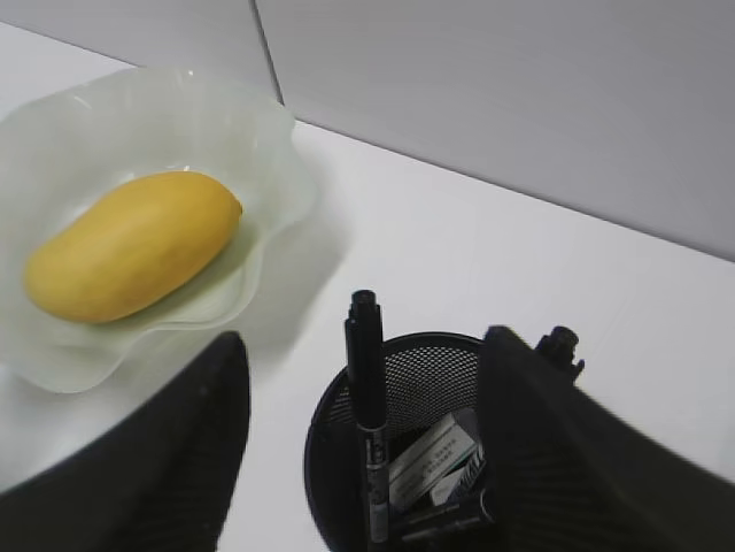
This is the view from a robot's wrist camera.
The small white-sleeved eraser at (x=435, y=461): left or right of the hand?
Right.
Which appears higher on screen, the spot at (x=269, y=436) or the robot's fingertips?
The robot's fingertips.
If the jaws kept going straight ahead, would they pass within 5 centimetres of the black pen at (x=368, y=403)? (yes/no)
Yes.
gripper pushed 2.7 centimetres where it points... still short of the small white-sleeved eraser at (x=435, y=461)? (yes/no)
Yes.
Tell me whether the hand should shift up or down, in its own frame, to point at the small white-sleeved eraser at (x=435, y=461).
Down.
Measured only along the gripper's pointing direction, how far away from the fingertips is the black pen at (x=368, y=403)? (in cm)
1.9 centimetres.
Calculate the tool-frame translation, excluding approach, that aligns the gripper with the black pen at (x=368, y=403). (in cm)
0.1 centimetres to the right and 2.4 centimetres down.
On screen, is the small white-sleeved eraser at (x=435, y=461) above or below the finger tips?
Below.
